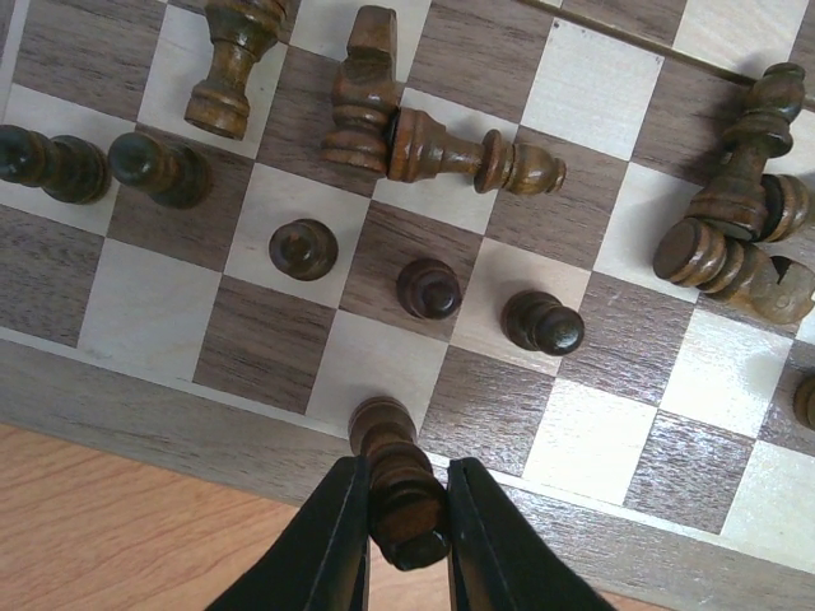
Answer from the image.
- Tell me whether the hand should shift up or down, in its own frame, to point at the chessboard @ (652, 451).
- down
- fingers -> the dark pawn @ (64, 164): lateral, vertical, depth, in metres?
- 0.08 metres to the left, 0.05 metres up, 0.04 metres forward
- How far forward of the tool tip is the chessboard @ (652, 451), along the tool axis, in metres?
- 0.04 metres
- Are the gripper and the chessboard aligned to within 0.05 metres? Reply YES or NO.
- NO
